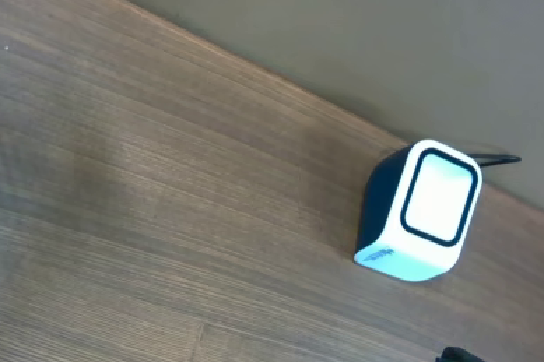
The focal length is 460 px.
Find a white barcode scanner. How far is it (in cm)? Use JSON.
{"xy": [424, 186], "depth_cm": 42.6}
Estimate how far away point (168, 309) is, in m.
0.397
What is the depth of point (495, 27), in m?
0.382
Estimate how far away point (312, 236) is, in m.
0.464
